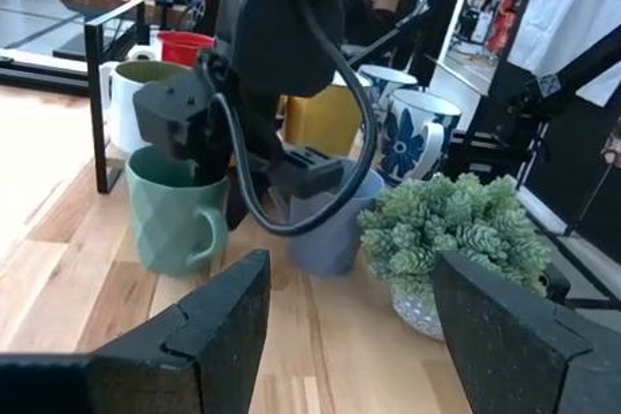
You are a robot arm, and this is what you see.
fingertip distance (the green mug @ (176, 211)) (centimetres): 27.7
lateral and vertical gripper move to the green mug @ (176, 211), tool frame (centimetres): left: 12.7; down: 7.9
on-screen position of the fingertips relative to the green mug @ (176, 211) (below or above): below
